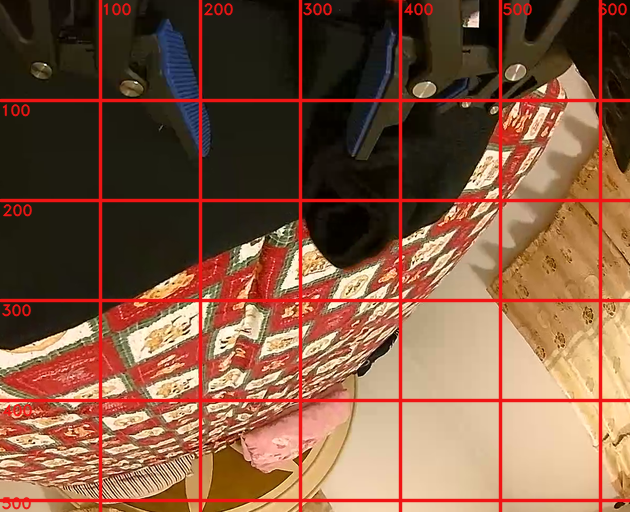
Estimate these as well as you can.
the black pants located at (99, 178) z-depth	0.3 ft
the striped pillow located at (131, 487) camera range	3.3 ft
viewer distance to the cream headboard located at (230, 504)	4.4 ft
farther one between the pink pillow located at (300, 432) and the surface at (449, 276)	The surface at (449, 276)
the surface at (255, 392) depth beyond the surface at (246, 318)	1.2 ft
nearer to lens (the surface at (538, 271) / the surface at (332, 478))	The surface at (538, 271)
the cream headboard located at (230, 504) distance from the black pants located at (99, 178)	6.2 ft
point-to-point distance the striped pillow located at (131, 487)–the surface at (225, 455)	2.0 ft
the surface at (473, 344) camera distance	6.1 ft
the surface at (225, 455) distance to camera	4.9 ft
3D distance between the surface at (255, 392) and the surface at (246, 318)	1.4 ft
